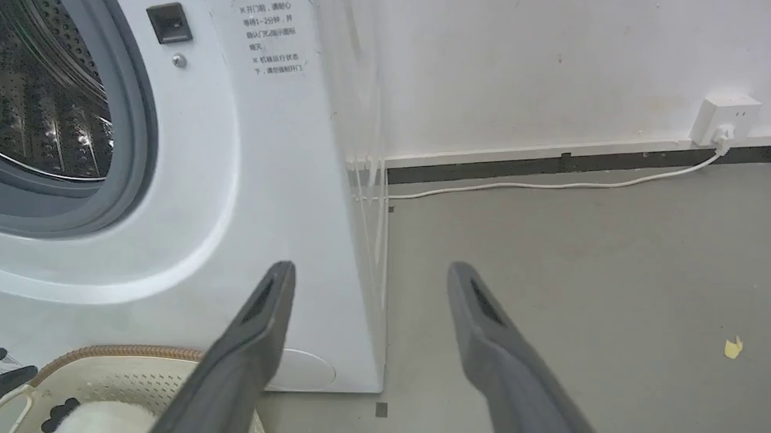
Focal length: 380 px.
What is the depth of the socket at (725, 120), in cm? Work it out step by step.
Physical size ≈ 11.5 cm
Opposite edges: (696, 120), (756, 120)
Size in the image = 756 - 696 = 60 px
Depth = focal length × physical size / size in the image = 380 × 11.5 / 60 = 72.8 cm
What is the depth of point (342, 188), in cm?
28.7
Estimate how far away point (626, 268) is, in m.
0.641
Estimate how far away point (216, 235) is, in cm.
33.5
